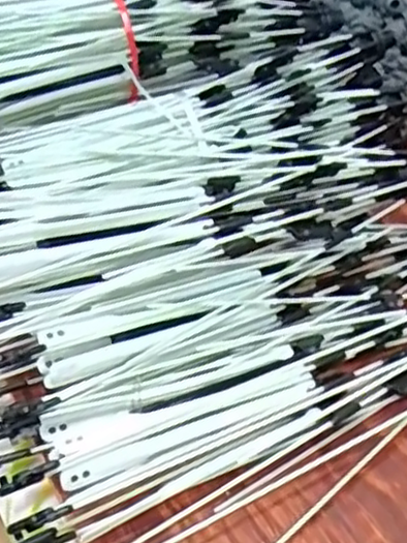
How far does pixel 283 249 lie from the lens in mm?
437

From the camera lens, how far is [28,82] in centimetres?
49.0

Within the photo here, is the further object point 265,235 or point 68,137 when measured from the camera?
point 68,137

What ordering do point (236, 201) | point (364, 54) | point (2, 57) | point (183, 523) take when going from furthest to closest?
point (364, 54)
point (2, 57)
point (236, 201)
point (183, 523)

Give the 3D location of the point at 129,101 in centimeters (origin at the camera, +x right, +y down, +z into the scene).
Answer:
(-5.5, -12.7, 53.5)

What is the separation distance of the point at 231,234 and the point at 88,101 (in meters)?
0.168

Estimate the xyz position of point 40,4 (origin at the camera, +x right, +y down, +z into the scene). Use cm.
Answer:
(-11.4, -18.7, 49.7)

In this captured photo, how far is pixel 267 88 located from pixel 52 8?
0.531ft

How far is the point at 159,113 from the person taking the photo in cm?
50.5

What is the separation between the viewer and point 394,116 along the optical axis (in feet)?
1.743

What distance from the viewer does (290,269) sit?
0.441 metres

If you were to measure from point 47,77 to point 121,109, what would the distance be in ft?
0.201

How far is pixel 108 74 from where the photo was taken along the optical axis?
512 mm

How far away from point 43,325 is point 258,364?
0.123 metres

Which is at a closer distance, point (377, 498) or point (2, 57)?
point (377, 498)

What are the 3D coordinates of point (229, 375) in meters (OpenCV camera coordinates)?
(0.015, 0.059, 0.411)

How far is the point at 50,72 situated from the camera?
0.492 metres

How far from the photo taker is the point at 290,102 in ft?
1.697

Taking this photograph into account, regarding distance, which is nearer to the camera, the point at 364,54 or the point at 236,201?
the point at 236,201

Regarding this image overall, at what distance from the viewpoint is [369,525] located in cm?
37.1

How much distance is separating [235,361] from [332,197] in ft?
0.375

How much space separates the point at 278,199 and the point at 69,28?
0.194m

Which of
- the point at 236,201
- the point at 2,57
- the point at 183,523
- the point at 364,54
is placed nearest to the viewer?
the point at 183,523
